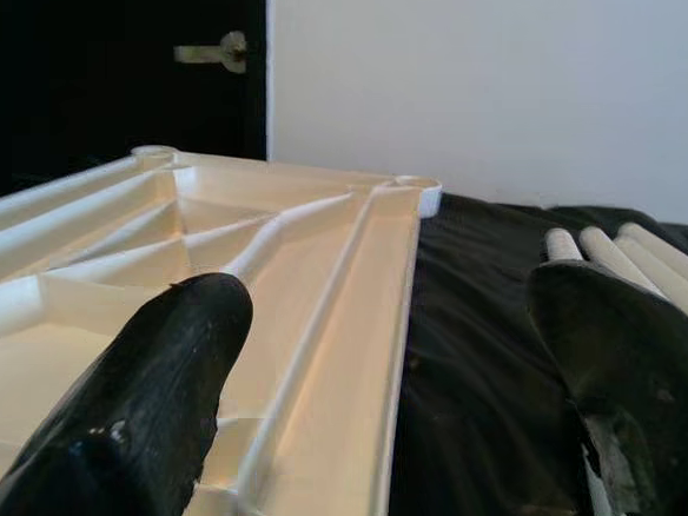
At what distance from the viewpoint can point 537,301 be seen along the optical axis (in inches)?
3.76

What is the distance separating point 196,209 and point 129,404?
1.257 feet

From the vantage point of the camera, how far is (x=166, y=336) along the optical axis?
7.0 cm

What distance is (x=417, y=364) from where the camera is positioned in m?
0.268

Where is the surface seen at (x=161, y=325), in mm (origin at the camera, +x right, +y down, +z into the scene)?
(-27, 10, 72)

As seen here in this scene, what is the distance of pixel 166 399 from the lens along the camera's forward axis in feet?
0.214

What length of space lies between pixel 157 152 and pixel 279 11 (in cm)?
27.6

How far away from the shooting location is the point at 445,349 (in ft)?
0.947

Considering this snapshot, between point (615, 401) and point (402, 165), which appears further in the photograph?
point (402, 165)

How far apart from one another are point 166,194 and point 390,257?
0.259 metres

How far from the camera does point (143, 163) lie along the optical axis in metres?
0.552

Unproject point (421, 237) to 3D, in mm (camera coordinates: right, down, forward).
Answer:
(79, -22, 493)

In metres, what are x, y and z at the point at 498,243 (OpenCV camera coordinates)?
(0.162, -0.016, 0.499)

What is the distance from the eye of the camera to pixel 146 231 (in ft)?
1.219

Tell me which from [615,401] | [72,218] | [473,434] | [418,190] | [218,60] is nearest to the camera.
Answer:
[615,401]

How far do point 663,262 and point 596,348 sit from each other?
0.430 m

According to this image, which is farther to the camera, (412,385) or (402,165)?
(402,165)

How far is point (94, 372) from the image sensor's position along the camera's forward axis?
2.54 inches

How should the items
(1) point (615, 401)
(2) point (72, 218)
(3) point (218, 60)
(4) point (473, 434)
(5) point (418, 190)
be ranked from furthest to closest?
(3) point (218, 60), (5) point (418, 190), (2) point (72, 218), (4) point (473, 434), (1) point (615, 401)

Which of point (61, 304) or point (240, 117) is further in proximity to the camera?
point (240, 117)

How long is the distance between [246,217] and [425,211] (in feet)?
0.768

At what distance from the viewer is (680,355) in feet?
0.206

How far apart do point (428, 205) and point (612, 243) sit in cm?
19.9
